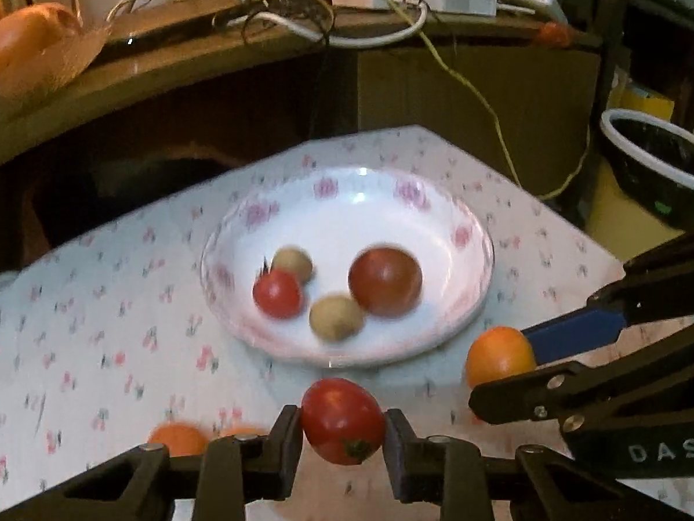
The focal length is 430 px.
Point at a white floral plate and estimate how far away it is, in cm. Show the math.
Position in the image: (455, 216)
Endpoints: (199, 272), (493, 262)
Size in pixels = √((493 - 199)² + (272 - 262)²) = 294 px
Real size ≈ 17.4 cm
Distance from the camera = focal length · real size / size in pixels = 430 · 17.4 / 294 = 25.4 cm
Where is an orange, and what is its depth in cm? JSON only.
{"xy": [500, 357], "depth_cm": 16.0}
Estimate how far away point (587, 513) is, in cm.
6.1
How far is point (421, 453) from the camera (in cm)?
10.6
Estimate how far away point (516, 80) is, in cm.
45.2
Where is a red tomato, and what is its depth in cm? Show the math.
Position in the image: (343, 420)
Endpoints: (343, 379), (343, 465)
Size in pixels = 465 - 379 = 86 px
Real size ≈ 2.9 cm
Distance from the camera = focal length · real size / size in pixels = 430 · 2.9 / 86 = 14.5 cm
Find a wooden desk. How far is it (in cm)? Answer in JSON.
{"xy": [200, 65], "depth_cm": 29.1}
